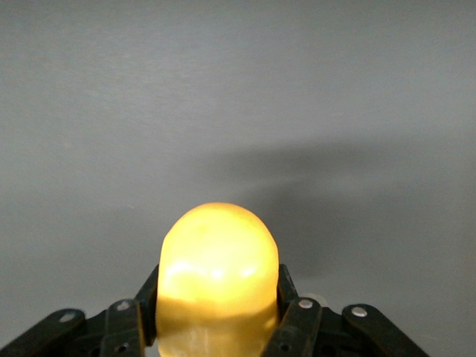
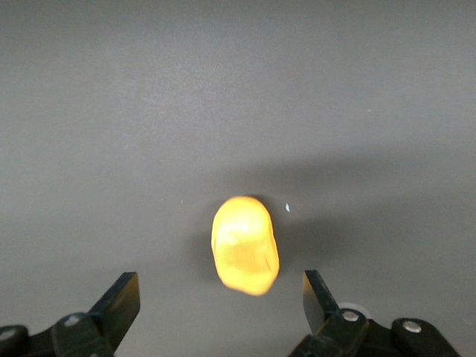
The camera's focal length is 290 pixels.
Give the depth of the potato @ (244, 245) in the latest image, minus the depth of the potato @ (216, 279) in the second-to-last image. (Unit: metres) 0.135 m.
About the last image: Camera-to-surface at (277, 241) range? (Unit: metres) Roughly 0.296 m.
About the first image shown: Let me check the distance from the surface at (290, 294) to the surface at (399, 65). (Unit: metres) Roughly 0.217 m.
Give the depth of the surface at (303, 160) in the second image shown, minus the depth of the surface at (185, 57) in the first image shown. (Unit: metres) 0.046 m.
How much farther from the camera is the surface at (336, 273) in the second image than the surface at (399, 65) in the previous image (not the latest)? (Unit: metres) 0.061 m.
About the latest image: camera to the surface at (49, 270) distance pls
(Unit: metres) Roughly 0.304 m.
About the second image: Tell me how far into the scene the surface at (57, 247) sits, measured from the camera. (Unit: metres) Roughly 0.300 m.
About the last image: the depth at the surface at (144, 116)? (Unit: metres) Roughly 0.277 m.
